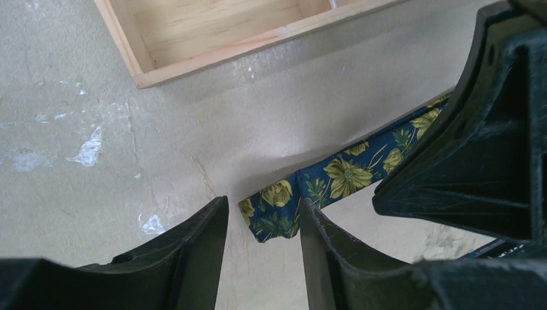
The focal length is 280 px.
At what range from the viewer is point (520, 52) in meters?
0.093

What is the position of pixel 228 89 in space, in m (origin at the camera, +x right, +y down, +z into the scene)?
(-0.035, -0.048, 0.200)

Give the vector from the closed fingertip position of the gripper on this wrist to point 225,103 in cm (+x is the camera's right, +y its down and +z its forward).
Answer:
(-3.0, -6.3, 5.4)

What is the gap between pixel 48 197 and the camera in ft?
0.621

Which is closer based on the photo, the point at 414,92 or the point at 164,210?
the point at 164,210

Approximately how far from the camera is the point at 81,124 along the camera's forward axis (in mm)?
183

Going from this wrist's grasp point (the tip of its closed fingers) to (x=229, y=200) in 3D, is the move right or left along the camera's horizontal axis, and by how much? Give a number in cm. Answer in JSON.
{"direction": "left", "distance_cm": 3.0}

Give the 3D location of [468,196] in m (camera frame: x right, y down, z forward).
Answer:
(0.100, 0.021, 0.143)

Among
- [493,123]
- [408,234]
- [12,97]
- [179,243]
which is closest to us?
[179,243]

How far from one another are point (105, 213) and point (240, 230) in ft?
0.333

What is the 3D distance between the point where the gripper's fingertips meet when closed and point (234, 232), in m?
0.096

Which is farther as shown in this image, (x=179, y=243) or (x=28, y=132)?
(x=28, y=132)

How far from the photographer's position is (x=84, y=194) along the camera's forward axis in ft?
0.639

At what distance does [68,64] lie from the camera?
0.172m

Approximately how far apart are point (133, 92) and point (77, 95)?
0.112 feet

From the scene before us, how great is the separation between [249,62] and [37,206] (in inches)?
6.99

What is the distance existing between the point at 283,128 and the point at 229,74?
5.7cm

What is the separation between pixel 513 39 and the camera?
9.1cm

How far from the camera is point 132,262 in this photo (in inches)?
2.60

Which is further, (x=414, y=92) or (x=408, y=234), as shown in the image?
(x=408, y=234)

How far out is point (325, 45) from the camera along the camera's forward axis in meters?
0.209

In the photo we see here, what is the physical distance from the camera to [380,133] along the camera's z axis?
9.18 inches

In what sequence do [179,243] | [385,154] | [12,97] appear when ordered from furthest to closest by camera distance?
[385,154]
[12,97]
[179,243]

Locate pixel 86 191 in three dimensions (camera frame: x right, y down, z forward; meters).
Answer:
(-0.135, 0.025, 0.194)

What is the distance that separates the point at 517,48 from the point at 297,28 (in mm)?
98

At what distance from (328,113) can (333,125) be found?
11 millimetres

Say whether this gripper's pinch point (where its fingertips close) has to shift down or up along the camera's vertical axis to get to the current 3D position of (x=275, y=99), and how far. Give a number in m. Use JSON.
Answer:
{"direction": "up", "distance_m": 0.067}
